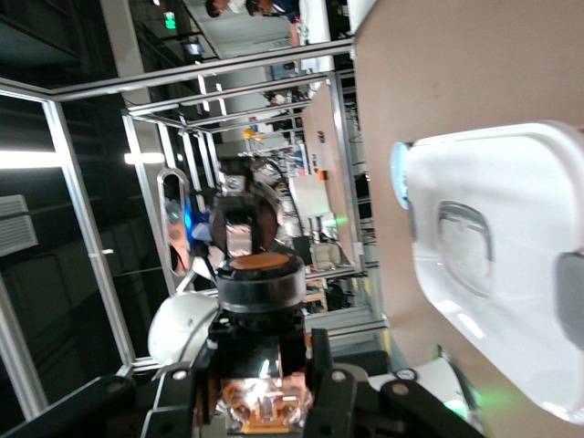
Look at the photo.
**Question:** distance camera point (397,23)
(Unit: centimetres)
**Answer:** about 86.7 cm

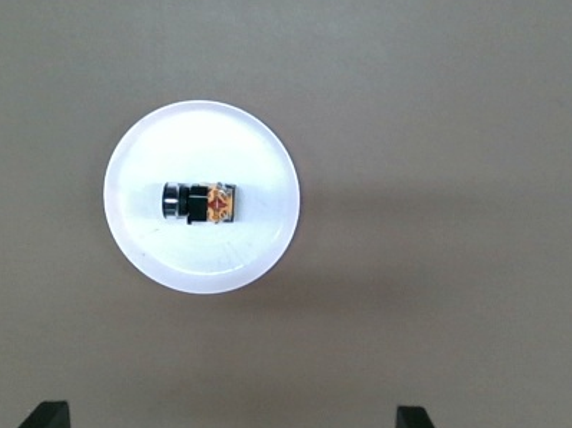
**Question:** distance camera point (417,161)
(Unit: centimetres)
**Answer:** about 53.3 cm

